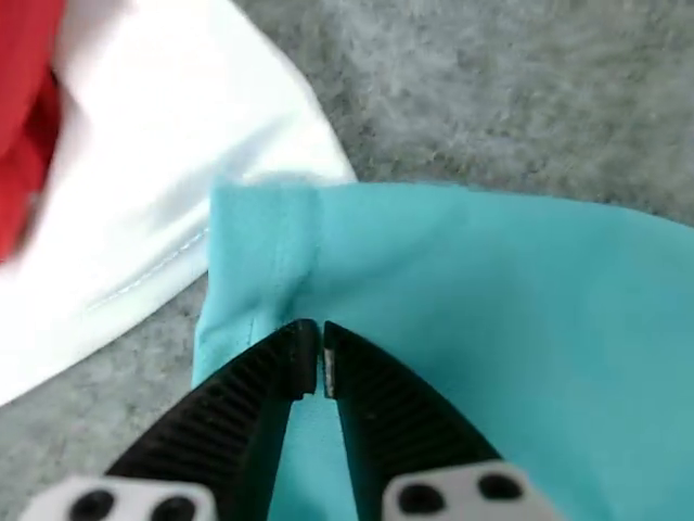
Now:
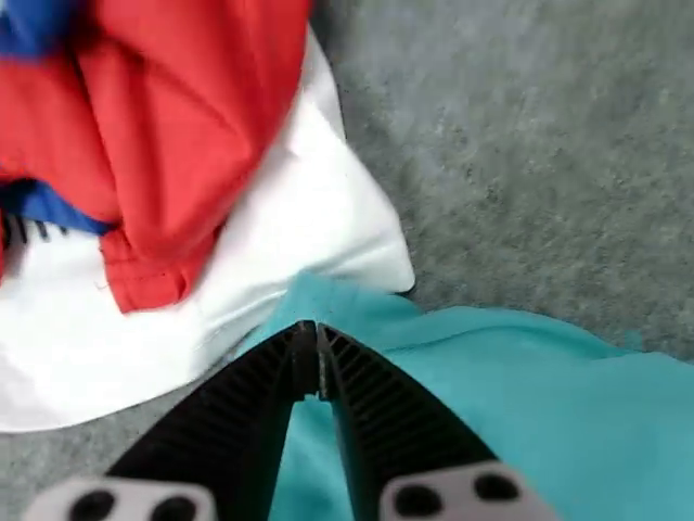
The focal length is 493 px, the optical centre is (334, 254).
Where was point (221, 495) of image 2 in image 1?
on the gripper
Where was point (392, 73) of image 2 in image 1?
out of view
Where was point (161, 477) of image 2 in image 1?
on the gripper
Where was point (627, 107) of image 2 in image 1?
out of view
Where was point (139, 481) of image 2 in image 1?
on the gripper
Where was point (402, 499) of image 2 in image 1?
on the gripper
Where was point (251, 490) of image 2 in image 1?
on the gripper
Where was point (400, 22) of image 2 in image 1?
out of view
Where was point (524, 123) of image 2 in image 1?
out of view
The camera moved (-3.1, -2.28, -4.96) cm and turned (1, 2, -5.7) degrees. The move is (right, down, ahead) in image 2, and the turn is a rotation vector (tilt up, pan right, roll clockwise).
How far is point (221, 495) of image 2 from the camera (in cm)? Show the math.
In image 1: it moves with the camera, so can't triangulate
Estimated depth ≈ 7.6 cm
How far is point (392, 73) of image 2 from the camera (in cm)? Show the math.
In image 1: out of view, so can't triangulate
Estimated depth ≈ 14.7 cm
